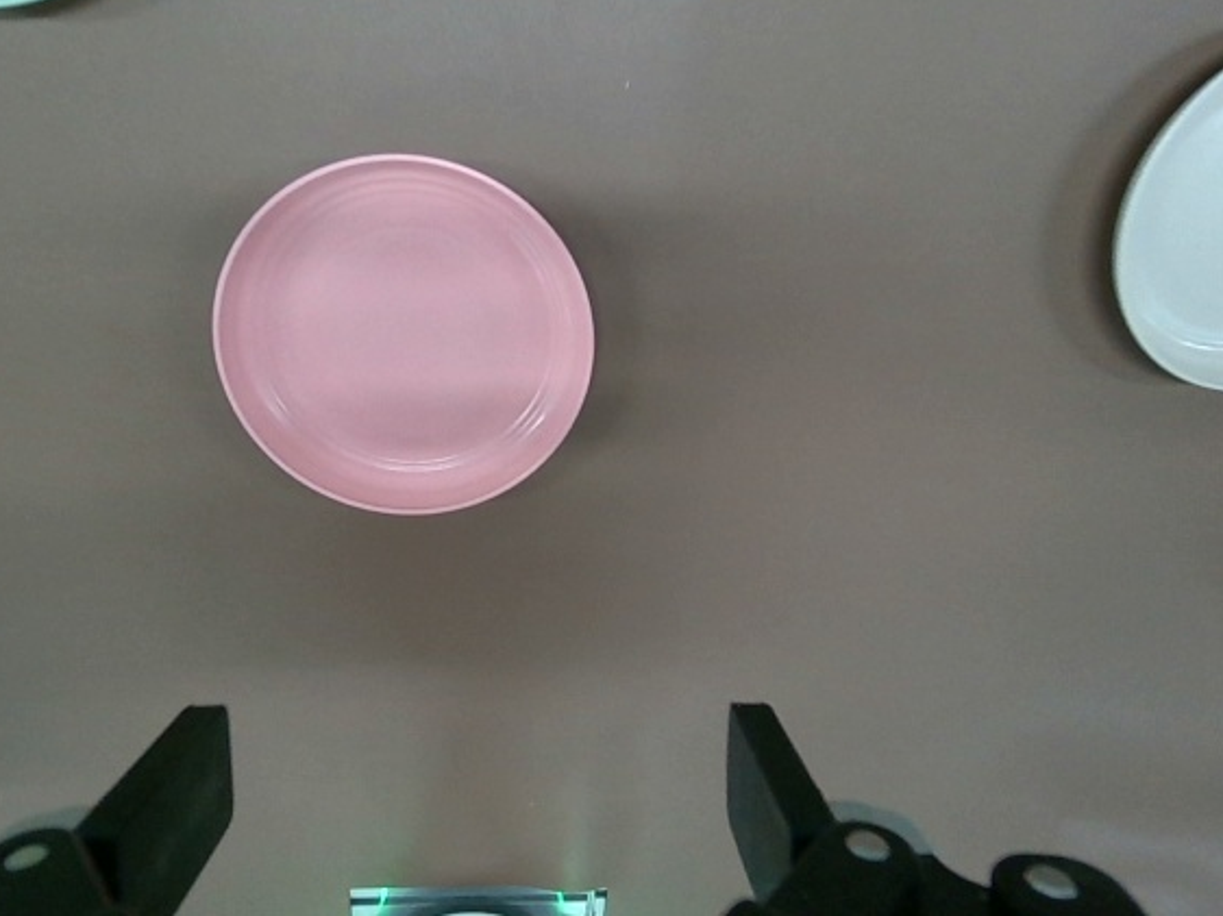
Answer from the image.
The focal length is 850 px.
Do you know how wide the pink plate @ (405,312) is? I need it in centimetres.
Somewhere near 19.8 centimetres.
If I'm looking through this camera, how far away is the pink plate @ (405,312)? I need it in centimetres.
46.0 centimetres, roughly.
